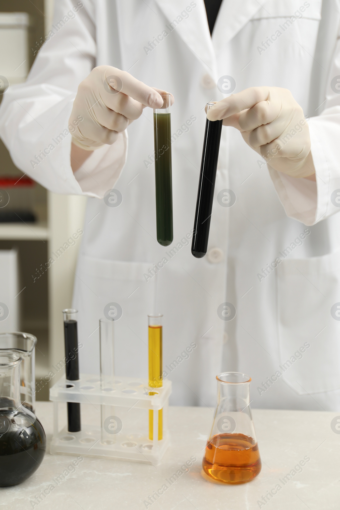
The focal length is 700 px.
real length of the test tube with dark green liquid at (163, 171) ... 152 millimetres
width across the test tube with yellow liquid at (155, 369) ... 13 millimetres
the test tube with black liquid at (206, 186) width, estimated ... 15 millimetres
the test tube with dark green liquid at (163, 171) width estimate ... 15 millimetres
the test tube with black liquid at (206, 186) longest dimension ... 154 millimetres
